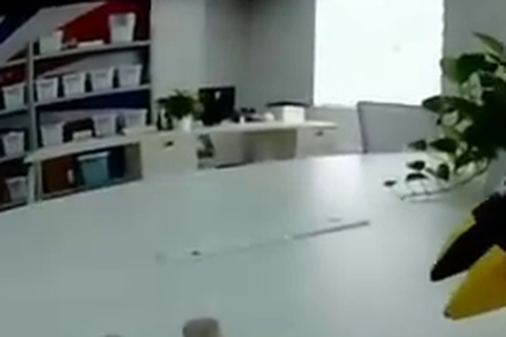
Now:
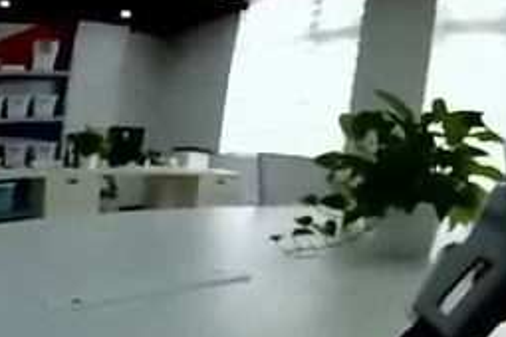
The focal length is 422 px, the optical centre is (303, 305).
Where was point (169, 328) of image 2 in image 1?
[296, 273]
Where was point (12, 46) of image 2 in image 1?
[86, 24]
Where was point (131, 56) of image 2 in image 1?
[212, 19]
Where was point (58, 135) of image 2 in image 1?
[147, 102]
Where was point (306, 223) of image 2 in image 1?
[419, 167]
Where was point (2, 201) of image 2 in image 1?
[97, 170]
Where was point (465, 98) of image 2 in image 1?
out of view
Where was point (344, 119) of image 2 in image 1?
[445, 63]
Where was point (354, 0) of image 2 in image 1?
out of view
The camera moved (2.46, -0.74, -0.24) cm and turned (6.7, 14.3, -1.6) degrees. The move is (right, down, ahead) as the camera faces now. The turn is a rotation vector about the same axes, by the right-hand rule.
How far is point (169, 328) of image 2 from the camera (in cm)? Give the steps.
Same point in image 1: (296, 273)
Lens distortion: too large to triangulate
Depth by eye ≈ 41.2 cm
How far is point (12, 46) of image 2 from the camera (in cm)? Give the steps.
Same point in image 1: (86, 24)
Lens distortion: too large to triangulate
Depth by eye ≈ 348.2 cm
